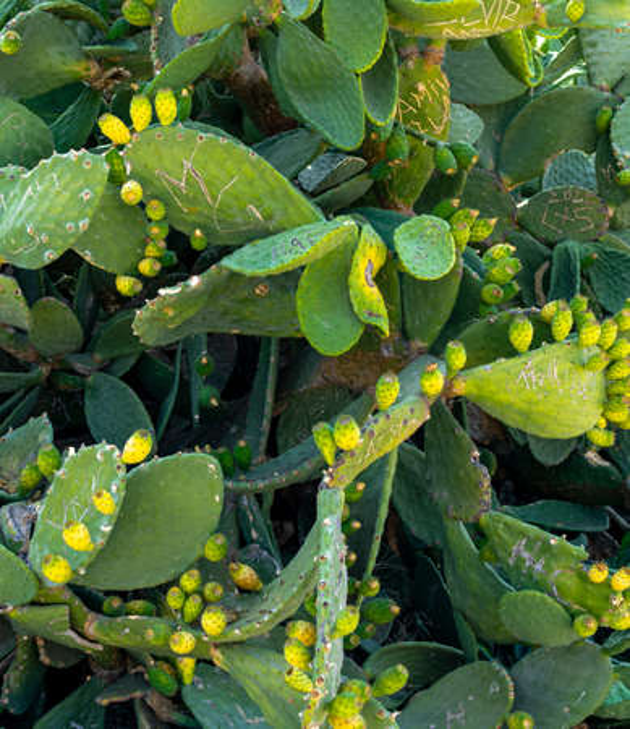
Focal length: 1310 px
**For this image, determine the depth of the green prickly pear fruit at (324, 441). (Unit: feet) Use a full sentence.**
The picture puts the green prickly pear fruit at (324, 441) at a depth of 7.1 feet.

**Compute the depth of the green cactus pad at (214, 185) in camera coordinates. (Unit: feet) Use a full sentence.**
The camera's distance to the green cactus pad at (214, 185) comes out to 7.6 feet.

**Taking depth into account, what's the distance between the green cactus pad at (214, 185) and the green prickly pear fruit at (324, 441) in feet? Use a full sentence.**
The distance of the green cactus pad at (214, 185) from the green prickly pear fruit at (324, 441) is about 1.7 feet.

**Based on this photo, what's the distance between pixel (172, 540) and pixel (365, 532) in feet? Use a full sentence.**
The direct distance between pixel (172, 540) and pixel (365, 532) works out to 1.3 feet.

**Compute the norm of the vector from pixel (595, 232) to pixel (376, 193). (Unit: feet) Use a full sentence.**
The 3D distance between pixel (595, 232) and pixel (376, 193) comes to 1.8 feet.

